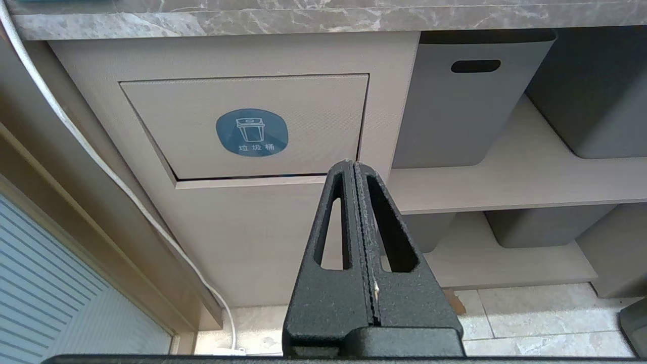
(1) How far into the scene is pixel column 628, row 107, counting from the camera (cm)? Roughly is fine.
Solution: About 63 centimeters.
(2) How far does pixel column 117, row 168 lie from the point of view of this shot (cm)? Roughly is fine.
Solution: I'd say 47 centimeters.
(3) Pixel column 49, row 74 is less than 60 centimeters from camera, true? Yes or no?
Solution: yes
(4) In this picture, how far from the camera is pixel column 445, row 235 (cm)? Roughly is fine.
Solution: The camera is 109 centimeters from pixel column 445, row 235.
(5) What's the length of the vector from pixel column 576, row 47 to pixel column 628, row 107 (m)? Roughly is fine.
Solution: Straight line: 0.19 meters.
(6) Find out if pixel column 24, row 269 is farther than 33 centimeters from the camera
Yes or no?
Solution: yes
